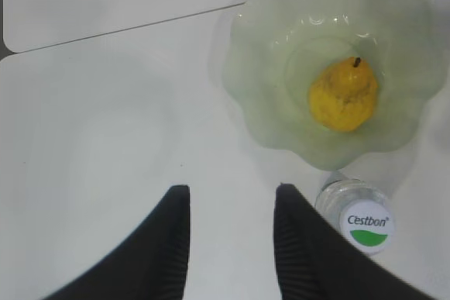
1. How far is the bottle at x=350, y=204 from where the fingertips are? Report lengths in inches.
Right now, the bottle at x=350, y=204 is 5.8 inches from the gripper tips.
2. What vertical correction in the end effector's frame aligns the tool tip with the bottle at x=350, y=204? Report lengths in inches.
The up/down offset of the bottle at x=350, y=204 from the tool axis, in the end effector's frame, is 2.7 inches down.
